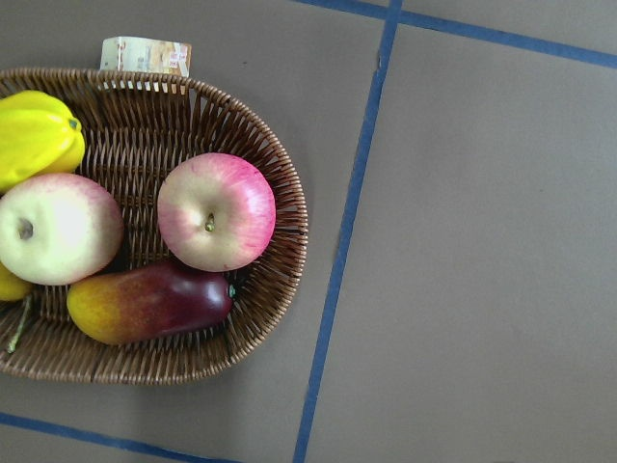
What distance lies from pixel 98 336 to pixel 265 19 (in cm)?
27.5

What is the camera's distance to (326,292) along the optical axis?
1.231 ft

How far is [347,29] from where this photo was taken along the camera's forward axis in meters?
0.36

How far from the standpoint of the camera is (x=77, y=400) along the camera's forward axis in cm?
38.6

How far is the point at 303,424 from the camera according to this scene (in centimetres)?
38.4

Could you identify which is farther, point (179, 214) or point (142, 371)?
point (142, 371)

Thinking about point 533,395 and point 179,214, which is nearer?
point 179,214

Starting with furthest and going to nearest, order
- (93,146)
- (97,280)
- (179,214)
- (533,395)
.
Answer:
1. (533,395)
2. (93,146)
3. (97,280)
4. (179,214)

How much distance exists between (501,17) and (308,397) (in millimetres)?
351

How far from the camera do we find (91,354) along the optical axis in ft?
1.15

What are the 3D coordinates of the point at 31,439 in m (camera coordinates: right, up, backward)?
(-0.244, -0.184, -0.389)

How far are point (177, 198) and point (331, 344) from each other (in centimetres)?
18.1

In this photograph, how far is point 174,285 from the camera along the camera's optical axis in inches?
12.50

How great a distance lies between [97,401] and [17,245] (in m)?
0.17

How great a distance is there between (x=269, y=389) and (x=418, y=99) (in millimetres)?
272

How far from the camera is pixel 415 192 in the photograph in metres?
0.37

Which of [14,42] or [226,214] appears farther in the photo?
[14,42]

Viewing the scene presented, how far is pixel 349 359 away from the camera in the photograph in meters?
0.38

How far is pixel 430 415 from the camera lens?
38.3 centimetres

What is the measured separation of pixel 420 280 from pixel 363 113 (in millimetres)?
146

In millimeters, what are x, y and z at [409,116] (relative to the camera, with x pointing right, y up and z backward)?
(81, 93, -363)

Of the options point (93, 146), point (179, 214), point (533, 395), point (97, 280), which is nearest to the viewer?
point (179, 214)

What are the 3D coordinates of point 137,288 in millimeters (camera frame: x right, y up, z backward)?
(-123, -42, -317)
